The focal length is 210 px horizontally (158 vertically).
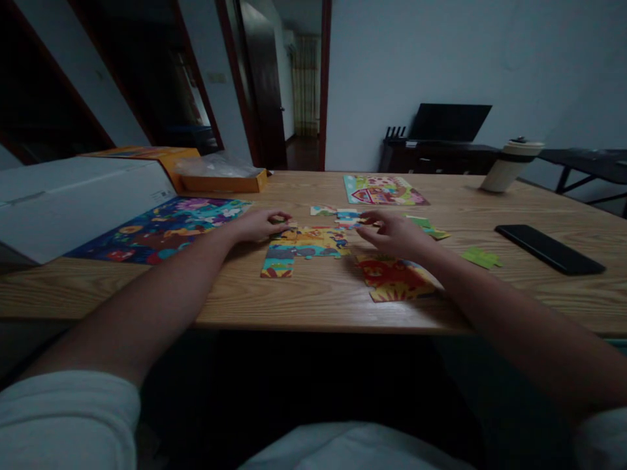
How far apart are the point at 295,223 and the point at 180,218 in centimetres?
27.6

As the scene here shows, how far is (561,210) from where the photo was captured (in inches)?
22.04

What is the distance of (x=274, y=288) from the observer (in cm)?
31.8

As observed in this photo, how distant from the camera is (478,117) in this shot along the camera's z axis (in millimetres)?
2066

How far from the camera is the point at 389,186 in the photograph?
701mm

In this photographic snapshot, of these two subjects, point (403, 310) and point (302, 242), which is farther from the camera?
point (302, 242)

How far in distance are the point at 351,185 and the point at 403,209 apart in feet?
0.781

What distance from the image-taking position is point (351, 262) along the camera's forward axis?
1.203 ft

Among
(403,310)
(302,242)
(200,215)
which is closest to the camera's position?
(403,310)

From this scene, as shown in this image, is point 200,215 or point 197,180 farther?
point 197,180

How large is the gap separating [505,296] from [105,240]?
0.669 meters

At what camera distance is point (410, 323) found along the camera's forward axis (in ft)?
0.881

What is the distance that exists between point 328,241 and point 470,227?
33.7 cm

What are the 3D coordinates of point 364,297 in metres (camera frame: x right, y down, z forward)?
(0.075, 0.121, 0.301)

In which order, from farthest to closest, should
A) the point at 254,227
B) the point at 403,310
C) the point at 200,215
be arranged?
the point at 200,215 > the point at 254,227 > the point at 403,310

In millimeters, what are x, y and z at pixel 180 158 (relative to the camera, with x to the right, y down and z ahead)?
(-376, -289, 598)

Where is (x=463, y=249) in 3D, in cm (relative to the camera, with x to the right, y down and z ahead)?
(30.0, 3.8, 40.2)

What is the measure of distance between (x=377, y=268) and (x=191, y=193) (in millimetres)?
622

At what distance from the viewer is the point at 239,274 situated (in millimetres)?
343

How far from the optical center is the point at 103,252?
393 mm

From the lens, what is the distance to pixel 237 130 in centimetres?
231.4

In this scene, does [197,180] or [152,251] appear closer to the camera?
[152,251]

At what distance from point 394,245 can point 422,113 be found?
276.5cm
